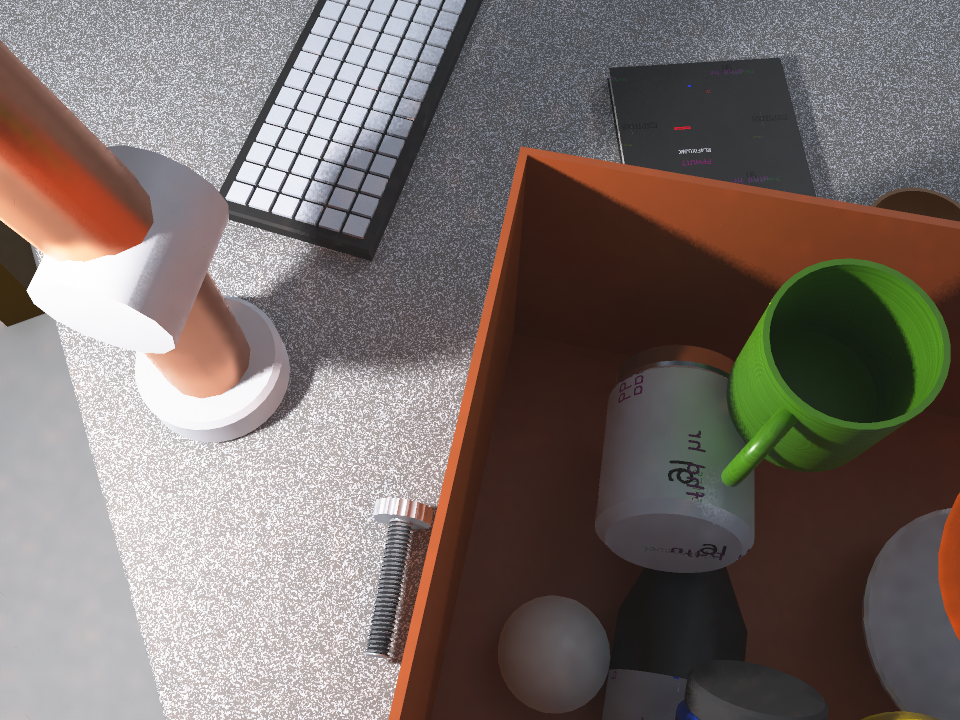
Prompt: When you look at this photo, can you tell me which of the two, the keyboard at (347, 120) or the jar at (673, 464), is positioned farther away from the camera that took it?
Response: keyboard

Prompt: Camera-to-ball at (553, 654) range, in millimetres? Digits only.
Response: 511

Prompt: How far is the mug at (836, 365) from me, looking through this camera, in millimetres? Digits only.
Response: 499

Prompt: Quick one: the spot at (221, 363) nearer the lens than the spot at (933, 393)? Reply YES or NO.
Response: NO.

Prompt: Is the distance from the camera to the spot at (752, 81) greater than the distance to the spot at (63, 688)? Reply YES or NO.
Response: NO.

